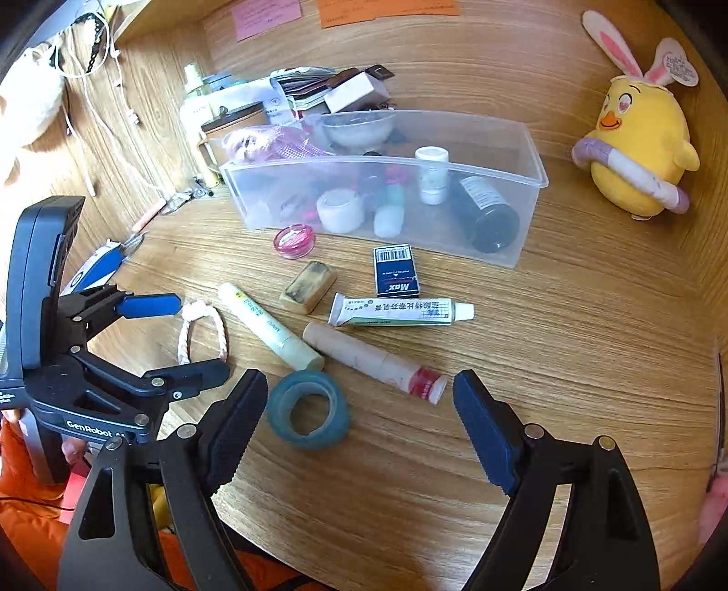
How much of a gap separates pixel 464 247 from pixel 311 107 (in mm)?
303

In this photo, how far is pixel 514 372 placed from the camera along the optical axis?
13.4cm

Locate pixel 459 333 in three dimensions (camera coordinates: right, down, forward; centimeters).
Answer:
(5.9, 1.8, 15.7)

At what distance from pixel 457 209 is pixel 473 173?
29mm

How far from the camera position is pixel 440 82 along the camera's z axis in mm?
300

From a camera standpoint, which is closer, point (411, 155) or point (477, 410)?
point (477, 410)

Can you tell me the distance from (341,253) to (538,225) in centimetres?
17.9

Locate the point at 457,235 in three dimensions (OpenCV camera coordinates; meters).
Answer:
(0.068, -0.046, 0.182)

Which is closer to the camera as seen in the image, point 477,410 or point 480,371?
point 477,410

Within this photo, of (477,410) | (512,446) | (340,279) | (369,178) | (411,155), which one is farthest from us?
(411,155)

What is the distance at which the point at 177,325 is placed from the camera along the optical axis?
199 millimetres

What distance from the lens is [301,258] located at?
0.740 ft

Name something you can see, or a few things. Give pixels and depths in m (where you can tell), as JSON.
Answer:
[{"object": "clear plastic bin", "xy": [523, 150]}, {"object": "braided bracelet", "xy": [199, 337]}, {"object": "teal tape roll", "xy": [309, 411], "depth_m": 0.140}]

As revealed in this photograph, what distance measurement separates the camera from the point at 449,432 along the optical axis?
0.12 metres

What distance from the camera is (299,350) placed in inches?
5.85

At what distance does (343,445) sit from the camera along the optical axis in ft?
0.41

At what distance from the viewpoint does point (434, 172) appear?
15.1 centimetres

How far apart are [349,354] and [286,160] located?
14.7cm
